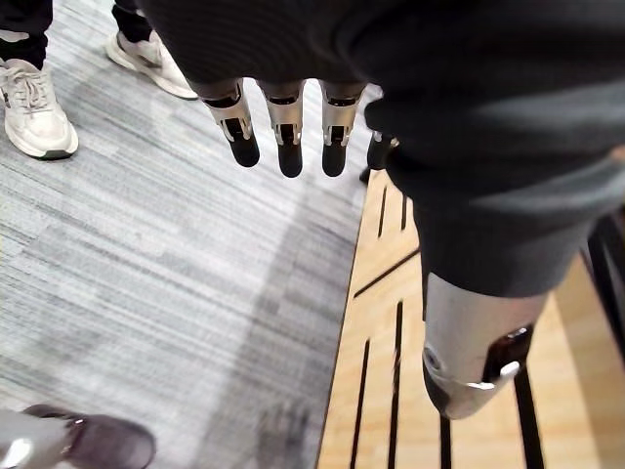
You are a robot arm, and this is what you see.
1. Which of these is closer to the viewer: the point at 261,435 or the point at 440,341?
the point at 440,341
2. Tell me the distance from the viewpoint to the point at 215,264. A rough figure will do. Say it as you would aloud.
twenty-nine inches
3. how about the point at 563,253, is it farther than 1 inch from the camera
yep
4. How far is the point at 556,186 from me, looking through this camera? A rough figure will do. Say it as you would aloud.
two inches
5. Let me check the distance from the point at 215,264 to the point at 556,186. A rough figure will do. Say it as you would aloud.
twenty-nine inches
